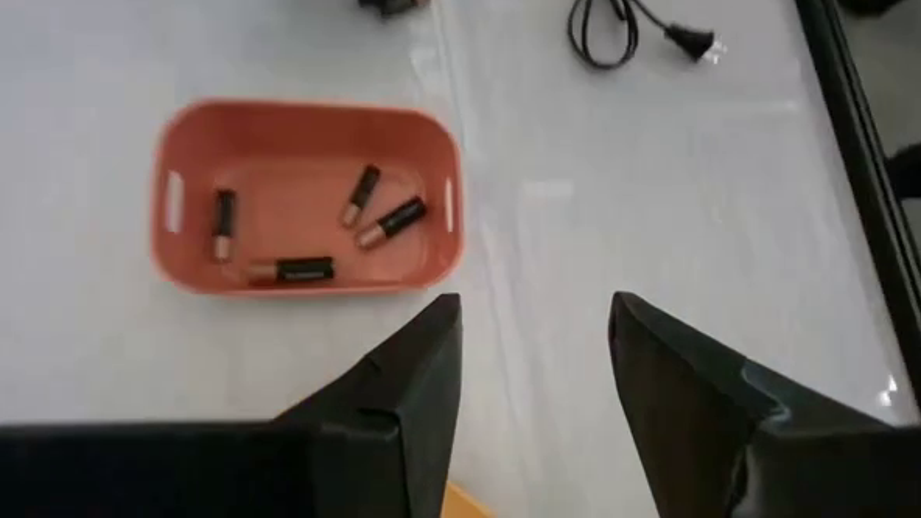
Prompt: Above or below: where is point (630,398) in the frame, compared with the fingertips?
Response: Below.

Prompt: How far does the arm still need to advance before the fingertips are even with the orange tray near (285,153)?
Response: 21.3 cm.

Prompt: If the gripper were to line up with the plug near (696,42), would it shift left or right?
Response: Right.

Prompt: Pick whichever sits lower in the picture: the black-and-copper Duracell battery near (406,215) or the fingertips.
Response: The fingertips.

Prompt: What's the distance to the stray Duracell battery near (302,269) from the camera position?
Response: 29.5 cm.

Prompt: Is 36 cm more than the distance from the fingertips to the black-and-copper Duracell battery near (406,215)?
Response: Yep.

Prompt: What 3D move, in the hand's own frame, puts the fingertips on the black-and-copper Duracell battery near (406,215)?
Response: Left 6.7 cm, down 4.3 cm, forward 20.7 cm.

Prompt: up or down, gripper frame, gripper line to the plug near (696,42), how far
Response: Up 6.0 cm.

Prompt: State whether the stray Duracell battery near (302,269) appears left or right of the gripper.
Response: Left.

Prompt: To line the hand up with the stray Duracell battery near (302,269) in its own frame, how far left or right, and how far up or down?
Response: Left 12.3 cm, down 6.5 cm.

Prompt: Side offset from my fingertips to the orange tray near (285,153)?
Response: Left 14.0 cm.

